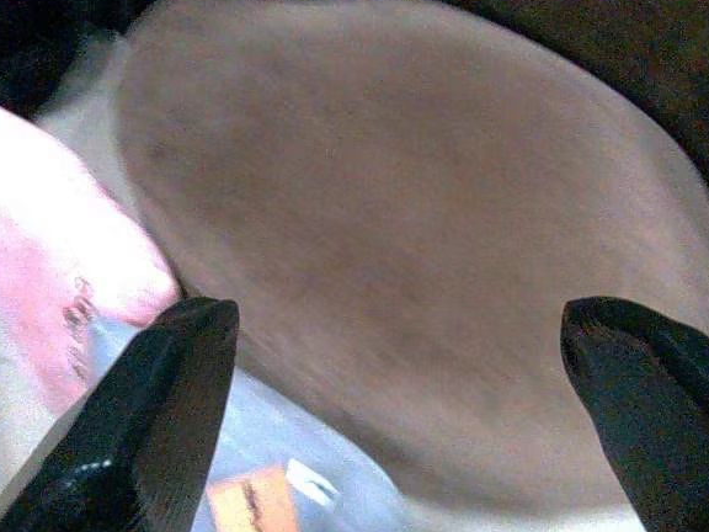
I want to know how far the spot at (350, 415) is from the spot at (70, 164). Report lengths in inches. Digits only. 14.0
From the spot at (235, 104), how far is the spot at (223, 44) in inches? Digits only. 4.0
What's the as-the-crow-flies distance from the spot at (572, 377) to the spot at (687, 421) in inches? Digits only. 1.3
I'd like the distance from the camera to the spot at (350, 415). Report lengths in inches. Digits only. 14.4
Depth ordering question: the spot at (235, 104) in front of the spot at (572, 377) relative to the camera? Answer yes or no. no
